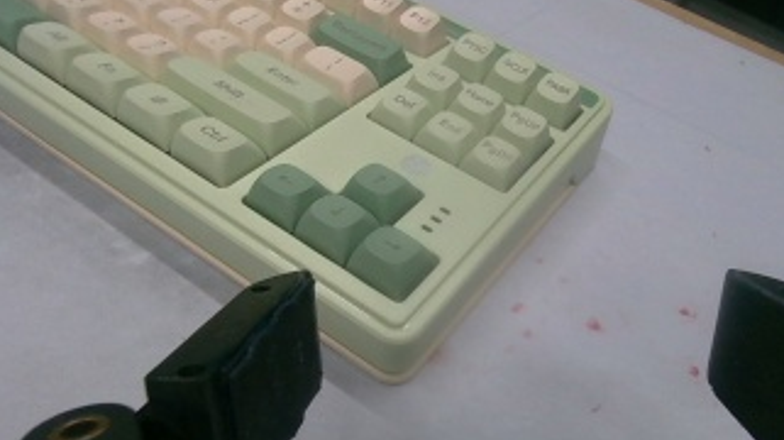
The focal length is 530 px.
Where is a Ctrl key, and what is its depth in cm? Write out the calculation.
Location: (213, 147)
Edge pixels: (182, 129), (247, 172)
Apparent size = sqrt((247 - 182)^2 + (172 - 129)^2) = 78 px
Actual size ≈ 2.2 cm
Distance = focal length * actual size / apparent size = 530 * 2.2 / 78 = 14.9 cm
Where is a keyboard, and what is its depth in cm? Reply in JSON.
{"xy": [335, 135], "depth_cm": 17.7}
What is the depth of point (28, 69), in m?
0.169
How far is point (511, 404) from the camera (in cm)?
15.5
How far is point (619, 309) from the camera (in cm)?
19.0
